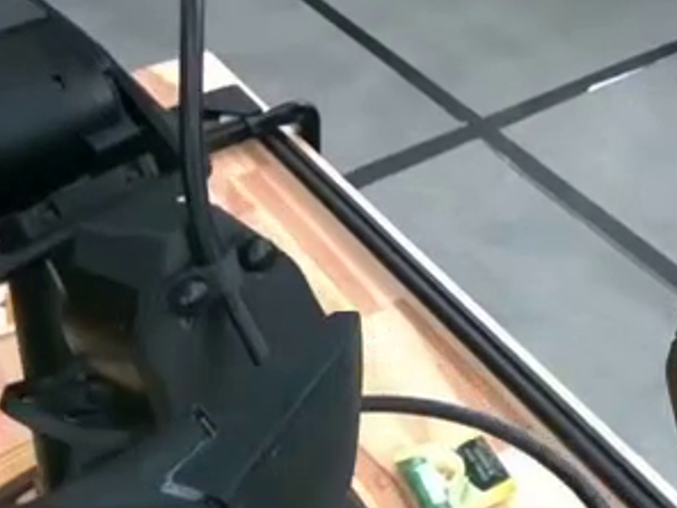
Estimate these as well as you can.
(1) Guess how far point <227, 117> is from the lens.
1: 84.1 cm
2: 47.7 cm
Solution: 1
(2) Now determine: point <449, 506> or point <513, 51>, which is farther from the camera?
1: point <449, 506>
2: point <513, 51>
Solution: 2
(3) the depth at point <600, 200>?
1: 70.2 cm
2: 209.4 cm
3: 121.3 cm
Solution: 2
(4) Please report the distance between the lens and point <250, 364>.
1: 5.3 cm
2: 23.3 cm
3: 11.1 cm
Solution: 2
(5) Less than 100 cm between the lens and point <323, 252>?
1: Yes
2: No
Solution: 1
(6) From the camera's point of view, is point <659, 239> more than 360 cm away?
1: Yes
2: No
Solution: 2
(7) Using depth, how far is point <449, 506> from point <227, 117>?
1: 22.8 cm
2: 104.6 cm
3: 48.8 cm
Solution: 3
